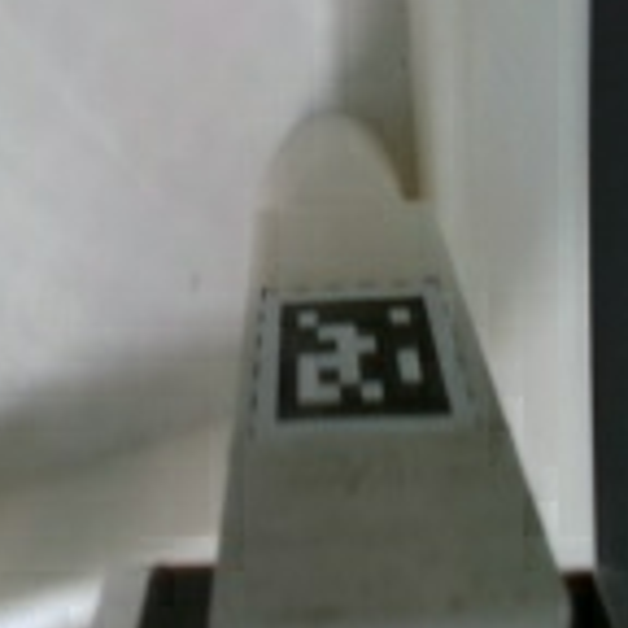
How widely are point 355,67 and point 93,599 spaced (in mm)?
81

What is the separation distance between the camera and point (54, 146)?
0.476ft

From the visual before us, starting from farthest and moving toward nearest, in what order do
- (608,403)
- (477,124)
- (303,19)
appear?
(608,403) → (303,19) → (477,124)

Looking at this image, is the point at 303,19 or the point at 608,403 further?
the point at 608,403

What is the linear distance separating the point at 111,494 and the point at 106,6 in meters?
0.059

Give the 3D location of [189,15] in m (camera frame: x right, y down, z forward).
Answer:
(-0.026, -0.035, 0.140)

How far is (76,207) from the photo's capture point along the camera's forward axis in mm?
148

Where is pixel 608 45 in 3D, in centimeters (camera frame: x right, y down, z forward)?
(6.3, -3.3, 14.7)

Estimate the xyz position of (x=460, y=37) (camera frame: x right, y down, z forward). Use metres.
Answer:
(0.025, -0.027, 0.117)

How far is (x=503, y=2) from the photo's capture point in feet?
0.380

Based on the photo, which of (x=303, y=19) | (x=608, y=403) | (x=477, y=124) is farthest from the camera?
(x=608, y=403)

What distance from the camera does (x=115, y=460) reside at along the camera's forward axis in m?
0.160

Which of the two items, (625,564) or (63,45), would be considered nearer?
(63,45)

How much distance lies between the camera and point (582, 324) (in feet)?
0.425

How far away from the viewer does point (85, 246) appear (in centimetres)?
15.0

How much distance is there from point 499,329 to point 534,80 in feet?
0.088

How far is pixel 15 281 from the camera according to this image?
151 mm

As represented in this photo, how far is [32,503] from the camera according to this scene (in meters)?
0.158

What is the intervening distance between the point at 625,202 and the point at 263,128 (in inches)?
3.23

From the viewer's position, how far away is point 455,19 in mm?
117

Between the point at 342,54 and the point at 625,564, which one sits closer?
the point at 342,54
